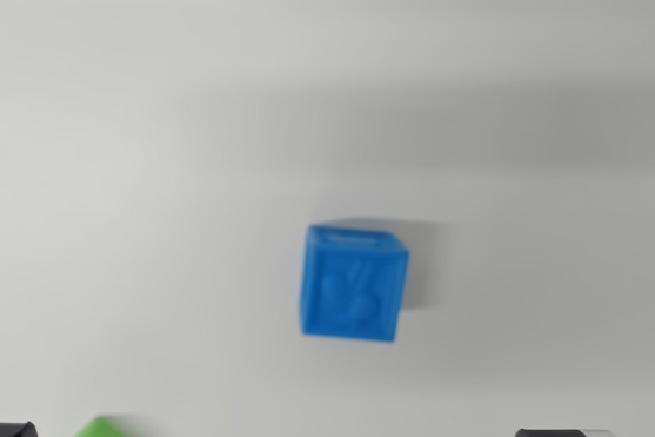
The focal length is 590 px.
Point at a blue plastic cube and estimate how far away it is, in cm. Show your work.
Pixel: (355, 267)
Edge pixels: (304, 279), (403, 288)
Span in pixels = sqrt((403 - 304)^2 + (288 - 279)^2) = 99 px
True span ≈ 5.6 cm
Depth = focal length * true span / span in pixels = 590 * 5.6 / 99 = 33.4 cm
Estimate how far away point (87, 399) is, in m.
0.40
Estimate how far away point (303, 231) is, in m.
0.37
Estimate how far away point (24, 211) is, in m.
0.37
